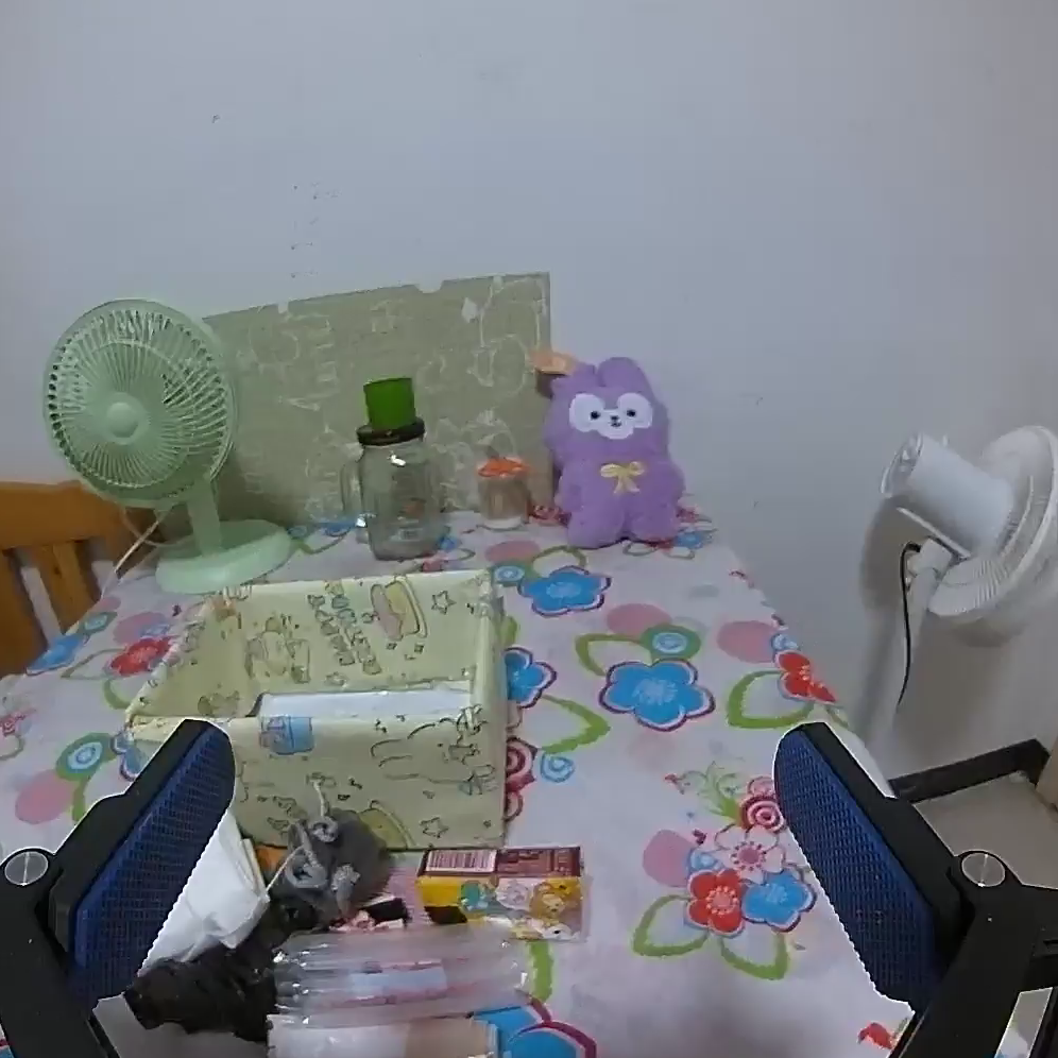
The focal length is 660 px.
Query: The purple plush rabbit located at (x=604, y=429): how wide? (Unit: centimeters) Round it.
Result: 12 cm.
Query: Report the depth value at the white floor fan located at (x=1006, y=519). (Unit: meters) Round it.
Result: 0.60 m.
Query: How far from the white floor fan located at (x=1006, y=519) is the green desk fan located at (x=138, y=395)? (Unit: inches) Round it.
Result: 37 in.
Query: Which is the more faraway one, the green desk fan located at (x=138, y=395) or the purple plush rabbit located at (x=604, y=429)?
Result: The purple plush rabbit.
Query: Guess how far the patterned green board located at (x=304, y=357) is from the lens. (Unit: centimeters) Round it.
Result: 75 cm.
